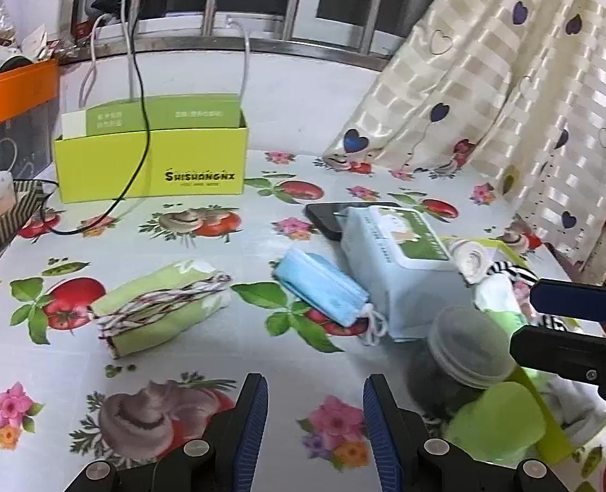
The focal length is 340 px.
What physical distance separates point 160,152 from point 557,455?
0.530m

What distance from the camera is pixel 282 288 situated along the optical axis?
1.017 ft

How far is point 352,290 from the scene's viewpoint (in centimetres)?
28.0

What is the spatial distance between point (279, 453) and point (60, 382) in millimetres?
170

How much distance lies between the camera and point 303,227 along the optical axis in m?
0.409

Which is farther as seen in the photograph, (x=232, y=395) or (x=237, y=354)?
(x=237, y=354)

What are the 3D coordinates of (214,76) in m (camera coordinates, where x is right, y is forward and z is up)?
(-0.155, 0.527, 0.305)

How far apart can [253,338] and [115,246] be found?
194mm

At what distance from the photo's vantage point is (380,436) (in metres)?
0.086

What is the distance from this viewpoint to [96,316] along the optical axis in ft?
0.661

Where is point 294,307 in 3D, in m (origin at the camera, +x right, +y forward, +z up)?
(-0.008, 0.292, -0.054)

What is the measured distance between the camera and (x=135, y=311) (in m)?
0.209

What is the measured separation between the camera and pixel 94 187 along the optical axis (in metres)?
0.393

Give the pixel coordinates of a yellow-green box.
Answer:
(150, 161)

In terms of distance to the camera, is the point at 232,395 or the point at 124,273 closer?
the point at 232,395

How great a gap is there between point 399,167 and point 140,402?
62.6 centimetres

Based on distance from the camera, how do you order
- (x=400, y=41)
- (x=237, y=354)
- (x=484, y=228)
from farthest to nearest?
(x=400, y=41) → (x=484, y=228) → (x=237, y=354)

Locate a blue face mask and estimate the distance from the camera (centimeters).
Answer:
[322, 286], 28.6 centimeters

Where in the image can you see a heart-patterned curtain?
[559, 97]

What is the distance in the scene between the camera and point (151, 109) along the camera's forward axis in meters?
0.367
